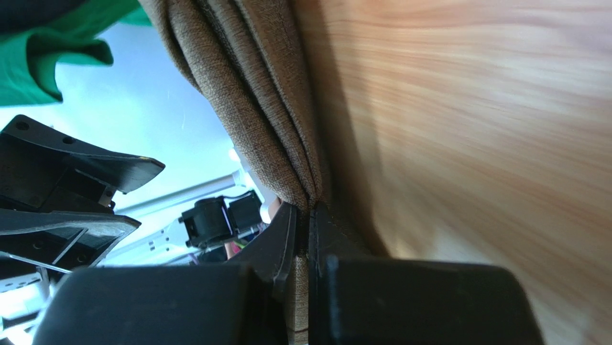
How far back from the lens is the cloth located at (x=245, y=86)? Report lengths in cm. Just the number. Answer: 12.8
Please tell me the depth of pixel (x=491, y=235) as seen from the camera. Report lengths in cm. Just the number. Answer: 8.3
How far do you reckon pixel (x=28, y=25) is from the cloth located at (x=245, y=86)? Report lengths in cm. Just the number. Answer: 33.0
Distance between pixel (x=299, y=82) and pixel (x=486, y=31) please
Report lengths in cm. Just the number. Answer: 8.5
